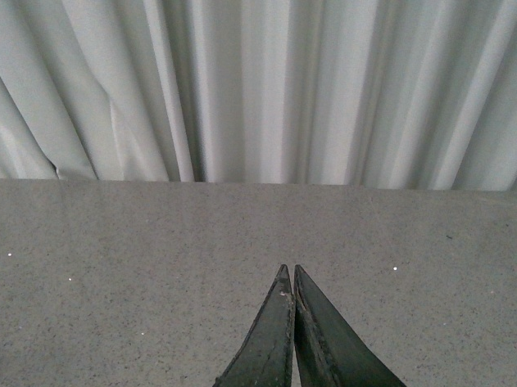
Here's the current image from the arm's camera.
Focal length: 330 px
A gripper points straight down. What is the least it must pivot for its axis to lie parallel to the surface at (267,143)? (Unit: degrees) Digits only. 0
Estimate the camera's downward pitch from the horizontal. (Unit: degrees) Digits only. 32
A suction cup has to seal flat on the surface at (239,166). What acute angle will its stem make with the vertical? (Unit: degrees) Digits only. 89
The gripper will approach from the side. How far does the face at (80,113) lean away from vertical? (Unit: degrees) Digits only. 2
